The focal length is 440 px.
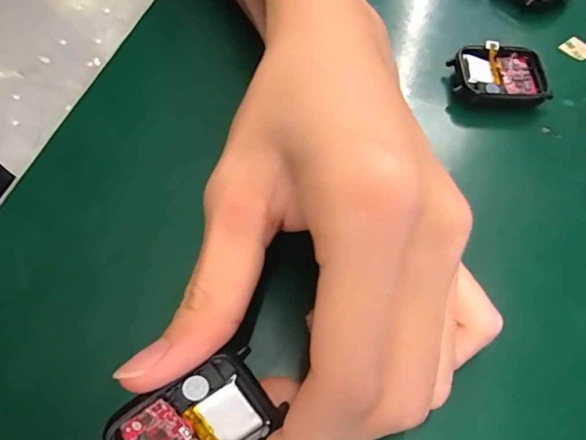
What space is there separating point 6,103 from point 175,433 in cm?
142.1

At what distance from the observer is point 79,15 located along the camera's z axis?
146.2cm

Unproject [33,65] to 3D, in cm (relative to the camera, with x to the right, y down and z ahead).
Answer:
(-74.7, -43.8, 133.7)

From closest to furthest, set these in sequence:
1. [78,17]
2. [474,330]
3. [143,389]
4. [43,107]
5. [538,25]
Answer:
1. [143,389]
2. [474,330]
3. [538,25]
4. [43,107]
5. [78,17]

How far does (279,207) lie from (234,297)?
30 millimetres

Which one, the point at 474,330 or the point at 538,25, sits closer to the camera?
the point at 474,330

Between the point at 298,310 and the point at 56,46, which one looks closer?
the point at 298,310

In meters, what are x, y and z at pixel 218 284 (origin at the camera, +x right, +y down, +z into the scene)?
(-0.021, 0.019, 0.124)

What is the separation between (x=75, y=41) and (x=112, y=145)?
4.647 feet

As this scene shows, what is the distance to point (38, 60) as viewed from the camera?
4.383 feet

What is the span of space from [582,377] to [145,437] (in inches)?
5.92

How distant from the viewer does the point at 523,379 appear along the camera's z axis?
151 mm

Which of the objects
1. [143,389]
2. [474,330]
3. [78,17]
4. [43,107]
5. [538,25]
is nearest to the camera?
[143,389]

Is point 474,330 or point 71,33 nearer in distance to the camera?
point 474,330

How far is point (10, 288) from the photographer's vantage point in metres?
0.167

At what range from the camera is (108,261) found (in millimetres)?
176

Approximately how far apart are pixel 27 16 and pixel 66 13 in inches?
4.37

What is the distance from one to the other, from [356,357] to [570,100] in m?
0.203

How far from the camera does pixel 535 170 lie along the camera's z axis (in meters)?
0.205

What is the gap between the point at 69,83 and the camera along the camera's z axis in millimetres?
1324

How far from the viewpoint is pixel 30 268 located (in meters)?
0.171

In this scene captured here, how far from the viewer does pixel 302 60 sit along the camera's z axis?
5.76 inches

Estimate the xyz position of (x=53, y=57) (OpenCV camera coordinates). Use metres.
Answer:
(-0.701, -0.469, 1.359)
